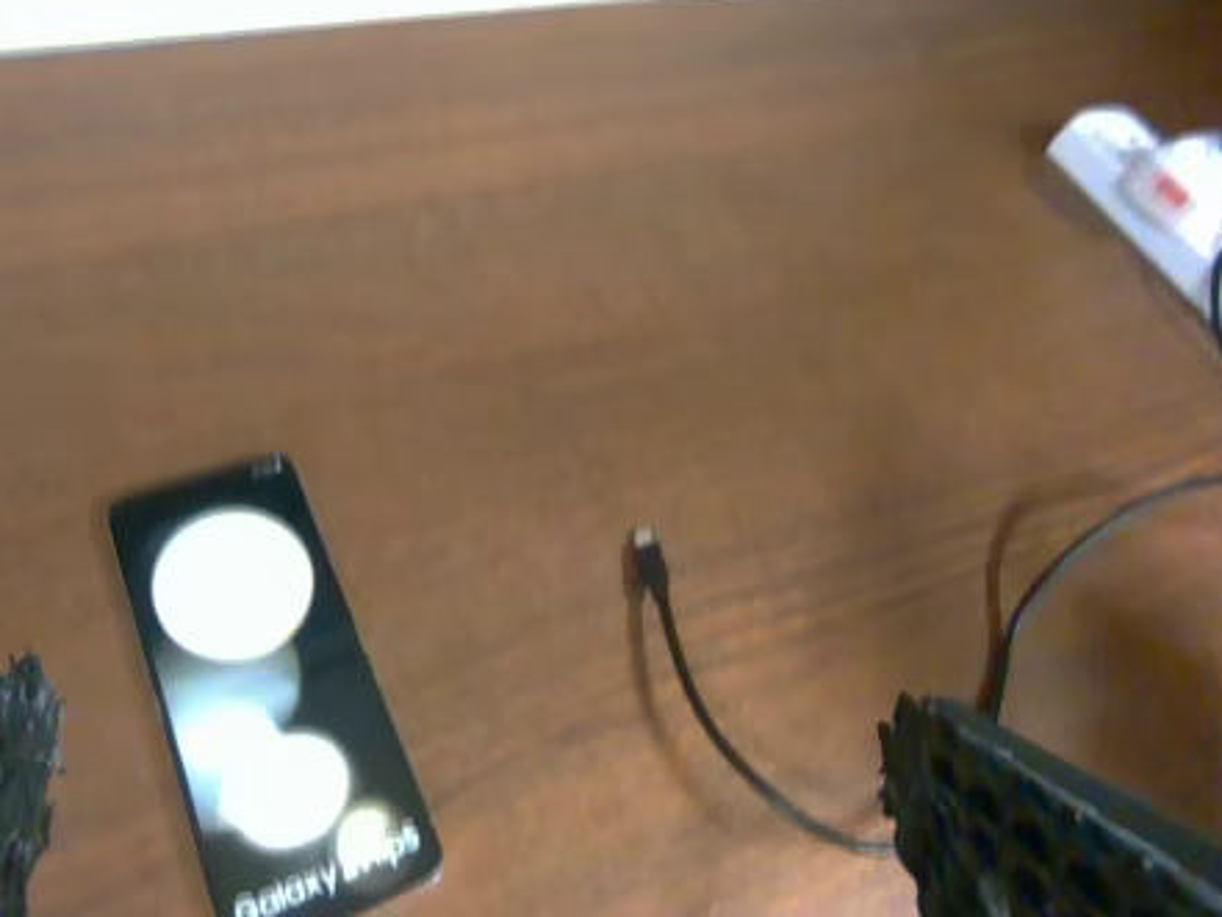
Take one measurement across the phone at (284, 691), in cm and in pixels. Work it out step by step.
Physical span ≈ 7.0 cm
Endpoints: (167, 725), (369, 668)
Span in the image = √((369 - 167)² + (725 - 668)²) = 210 px
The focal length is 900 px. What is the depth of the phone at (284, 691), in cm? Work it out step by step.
Depth = focal length × physical span / span in the image = 900 × 7.0 / 210 = 30.0 cm
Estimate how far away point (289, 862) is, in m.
0.283
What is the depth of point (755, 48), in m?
0.601
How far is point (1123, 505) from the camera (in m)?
0.436
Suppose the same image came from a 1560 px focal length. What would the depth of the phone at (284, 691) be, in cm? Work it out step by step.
Depth = focal length × physical span / span in the image = 1560 × 7.0 / 210 = 52.0 cm
